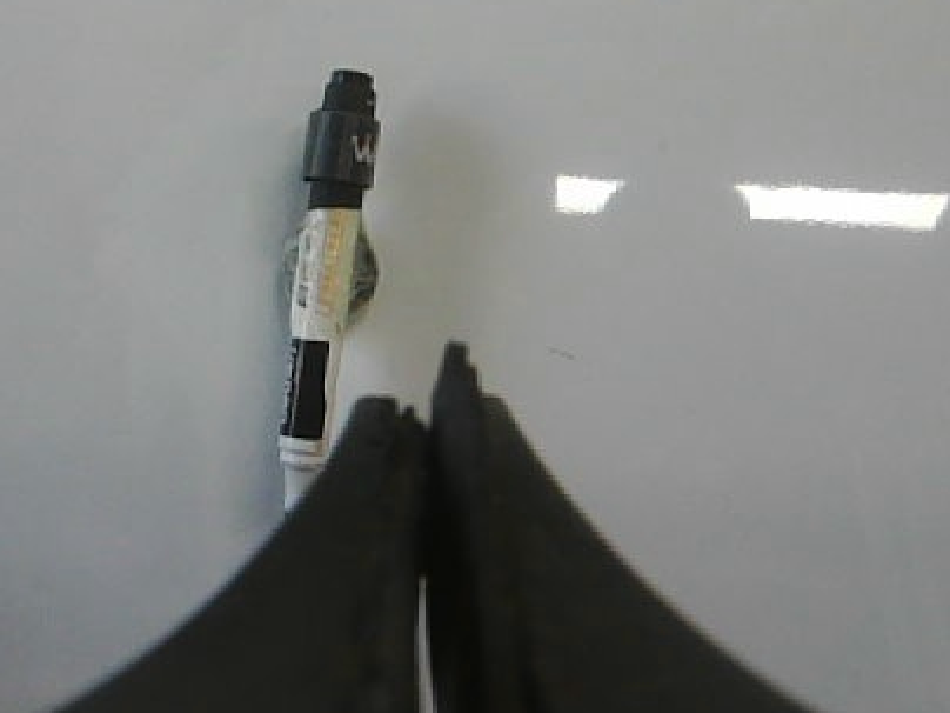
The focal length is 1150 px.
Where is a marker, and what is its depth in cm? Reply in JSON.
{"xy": [342, 128], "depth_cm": 33.1}
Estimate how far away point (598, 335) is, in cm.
35.8
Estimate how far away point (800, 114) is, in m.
0.361
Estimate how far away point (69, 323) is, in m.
0.363
